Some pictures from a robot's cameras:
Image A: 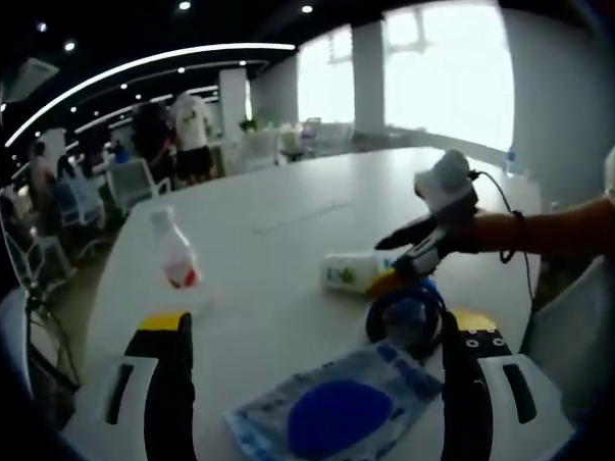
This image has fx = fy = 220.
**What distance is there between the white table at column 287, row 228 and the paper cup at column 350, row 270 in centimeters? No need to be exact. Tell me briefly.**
Approximately 25 cm.

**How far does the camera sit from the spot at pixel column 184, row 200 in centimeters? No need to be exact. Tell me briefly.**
76 cm.

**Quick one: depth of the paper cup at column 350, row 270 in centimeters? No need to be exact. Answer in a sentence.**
It's roughly 30 cm from the lens.

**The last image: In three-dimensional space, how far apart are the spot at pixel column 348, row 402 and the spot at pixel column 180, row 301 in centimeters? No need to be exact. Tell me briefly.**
~30 cm

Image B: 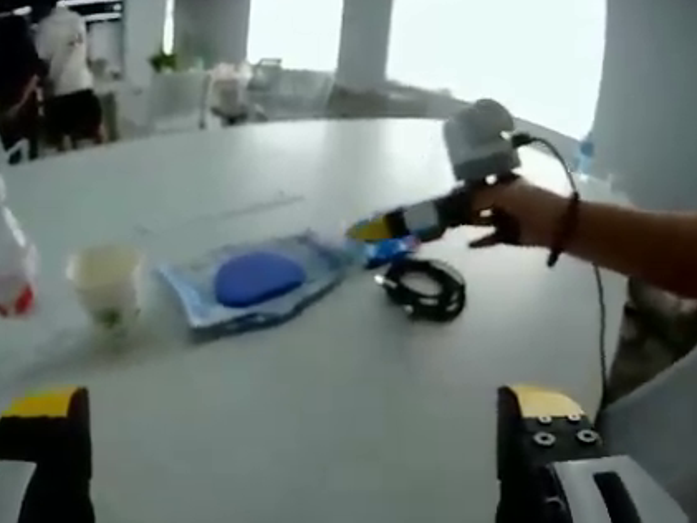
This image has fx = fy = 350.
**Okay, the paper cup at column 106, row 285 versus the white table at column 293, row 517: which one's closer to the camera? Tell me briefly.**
the white table

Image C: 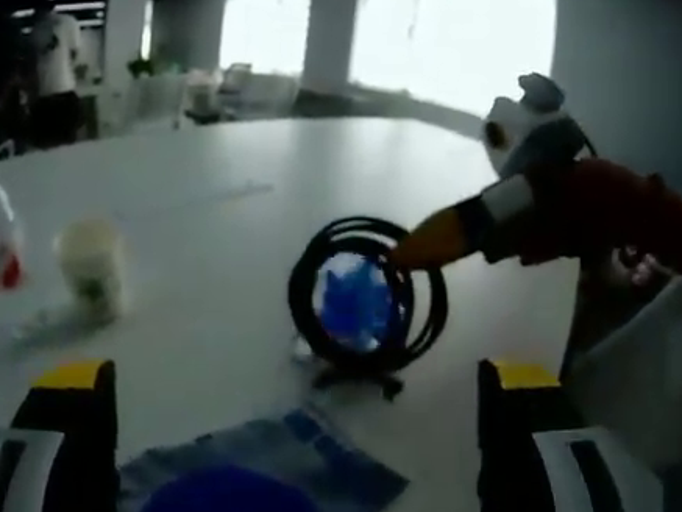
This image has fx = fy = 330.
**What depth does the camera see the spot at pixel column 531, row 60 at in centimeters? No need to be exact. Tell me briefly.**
Around 166 cm.

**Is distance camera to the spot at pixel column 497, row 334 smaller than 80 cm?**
Yes

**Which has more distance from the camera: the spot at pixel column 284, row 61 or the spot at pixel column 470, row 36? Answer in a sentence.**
That would be the spot at pixel column 284, row 61.

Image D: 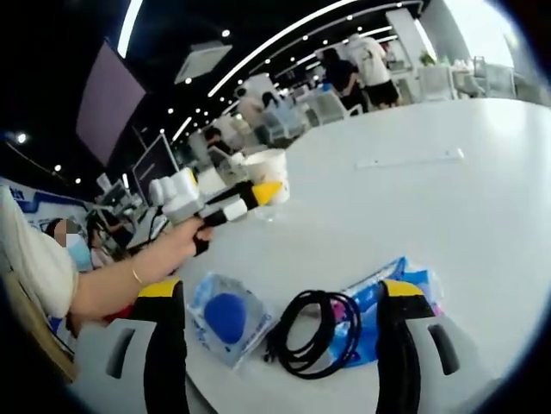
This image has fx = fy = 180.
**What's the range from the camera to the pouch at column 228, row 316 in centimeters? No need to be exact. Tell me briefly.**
Somewhere near 24 cm.

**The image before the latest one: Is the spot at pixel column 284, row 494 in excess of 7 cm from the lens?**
Yes

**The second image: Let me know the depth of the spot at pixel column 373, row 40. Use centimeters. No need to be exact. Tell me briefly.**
About 259 cm from the camera.

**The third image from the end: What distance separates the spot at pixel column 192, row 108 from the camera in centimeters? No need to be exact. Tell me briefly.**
About 193 cm from the camera.

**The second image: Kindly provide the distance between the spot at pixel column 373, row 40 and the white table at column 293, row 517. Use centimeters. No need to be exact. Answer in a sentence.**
The distance is about 316 cm.

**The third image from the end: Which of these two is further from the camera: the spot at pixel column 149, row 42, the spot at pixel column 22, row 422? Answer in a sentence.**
That would be the spot at pixel column 149, row 42.

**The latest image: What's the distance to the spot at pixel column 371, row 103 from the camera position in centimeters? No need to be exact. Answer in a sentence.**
The spot at pixel column 371, row 103 sits about 200 cm away.

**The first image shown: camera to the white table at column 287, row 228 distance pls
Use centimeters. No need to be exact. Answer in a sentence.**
It's about 52 cm away.

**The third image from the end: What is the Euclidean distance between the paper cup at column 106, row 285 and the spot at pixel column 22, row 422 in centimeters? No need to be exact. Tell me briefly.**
Best guess: 20 cm.

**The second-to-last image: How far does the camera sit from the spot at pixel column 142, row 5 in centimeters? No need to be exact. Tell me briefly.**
346 cm or so.

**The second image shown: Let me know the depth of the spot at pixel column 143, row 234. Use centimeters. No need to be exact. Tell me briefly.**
About 43 cm from the camera.

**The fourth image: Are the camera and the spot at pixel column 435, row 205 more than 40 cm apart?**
No

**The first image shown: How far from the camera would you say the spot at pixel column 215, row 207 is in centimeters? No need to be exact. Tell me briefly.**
Roughly 66 cm.

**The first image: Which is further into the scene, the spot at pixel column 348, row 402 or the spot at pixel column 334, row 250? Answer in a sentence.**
The spot at pixel column 334, row 250 lies farther out.

